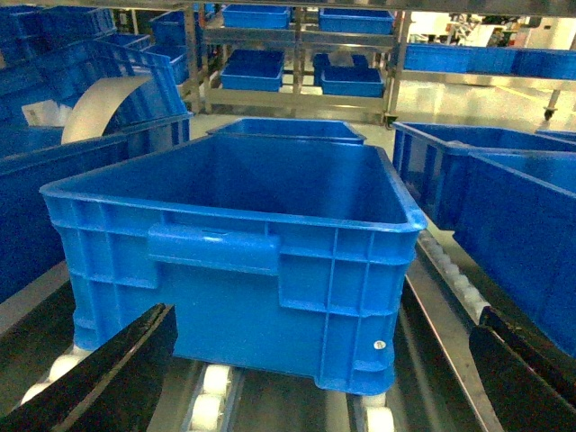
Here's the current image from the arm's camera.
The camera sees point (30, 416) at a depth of 0.063 m.
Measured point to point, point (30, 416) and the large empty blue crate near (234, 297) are 0.255 m apart.
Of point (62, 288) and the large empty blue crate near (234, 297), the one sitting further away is point (62, 288).
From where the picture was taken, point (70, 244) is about 0.326 m away.
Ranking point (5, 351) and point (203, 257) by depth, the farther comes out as point (5, 351).
